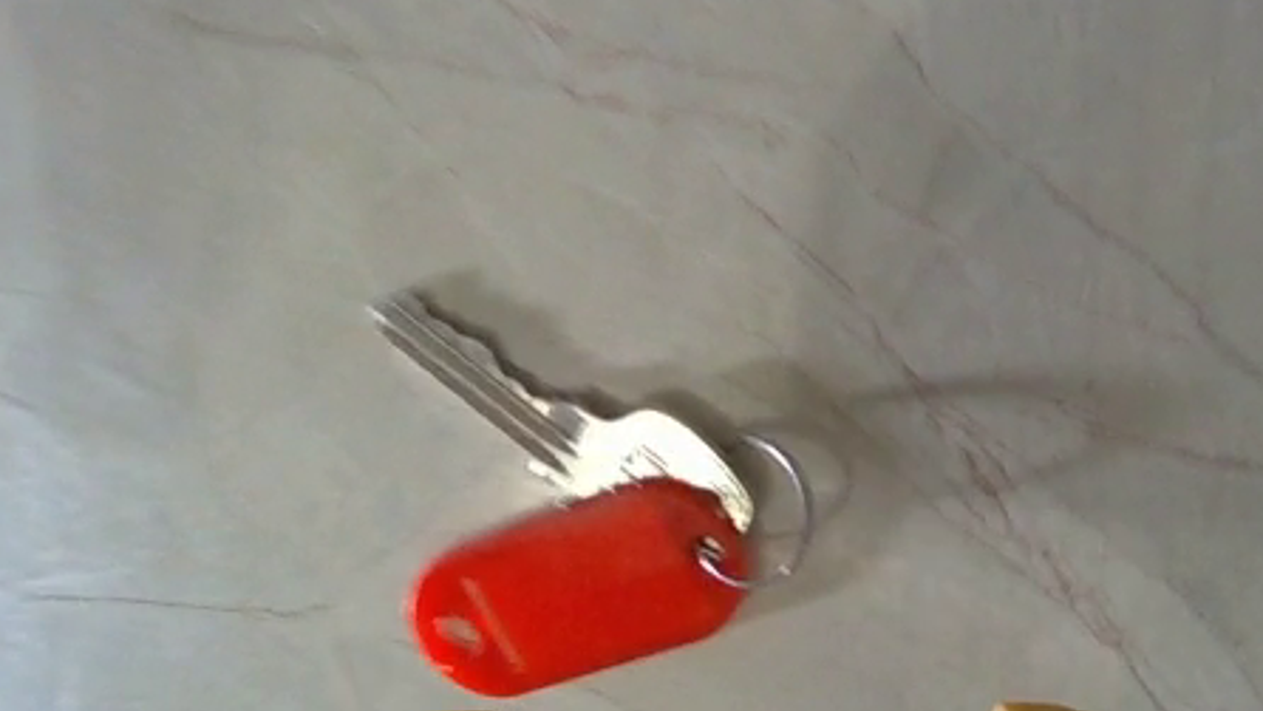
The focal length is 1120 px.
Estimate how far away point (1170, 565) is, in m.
0.13
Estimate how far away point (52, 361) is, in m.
0.16
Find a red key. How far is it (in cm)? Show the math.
Location: (613, 576)
Opposite edges: (554, 509), (602, 666)
Apparent size = √((602 - 554)² + (666 - 509)²) = 164 px
Real size ≈ 2.1 cm
Distance = focal length × real size / apparent size = 1120 × 2.1 / 164 = 14.3 cm
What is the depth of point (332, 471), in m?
0.15
